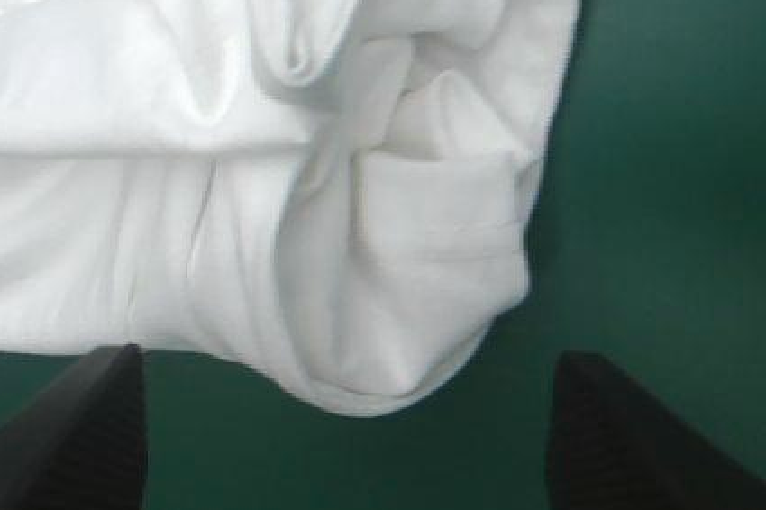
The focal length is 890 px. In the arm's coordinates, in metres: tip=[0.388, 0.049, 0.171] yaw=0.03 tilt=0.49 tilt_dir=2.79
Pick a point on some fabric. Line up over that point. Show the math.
Fabric: pixel (217, 98)
Going straight down, the gripper lands at: (505, 272)
Error right in the image ≈ -0.048 m
Error up in the image ≈ 0.037 m
Image right, in the arm's axes = (cos(yaw), sin(yaw)) = (cos(0.03), sin(0.03)) = (1.000, 0.030)
Image up, in the arm's axes = (-sin(yaw), cos(yaw)) = (-0.030, 1.000)
Move = error right × image right + error up × image up = -0.048 × (1.000, 0.030) + 0.037 × (-0.030, 1.000) = (-0.049, 0.036) m
New position = tip + move = (0.388, 0.049) + (-0.049, 0.036) = (0.339, 0.085) m
Length of the move = √((-0.049)² + 0.036²) = 0.061 m
Lined up before the move (within 0.02 m)? 0.061 ≥ 0.02, so no
